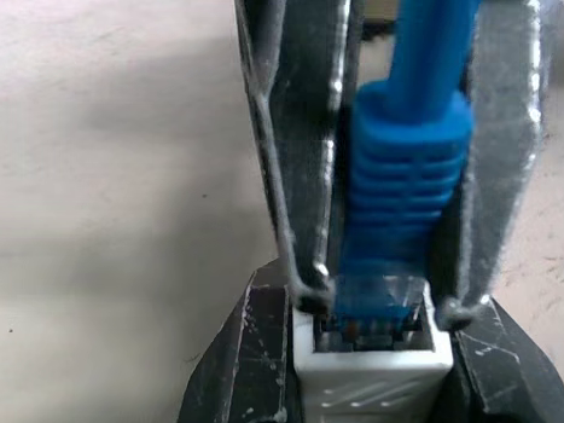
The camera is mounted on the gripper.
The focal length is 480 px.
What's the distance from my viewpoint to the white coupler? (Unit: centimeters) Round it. 7
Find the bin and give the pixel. No bin in view
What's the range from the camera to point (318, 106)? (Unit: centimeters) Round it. 6
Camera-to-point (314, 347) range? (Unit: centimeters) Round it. 7
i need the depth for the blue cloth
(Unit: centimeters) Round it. Blue cloth not found
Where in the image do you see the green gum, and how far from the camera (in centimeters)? Not in the image
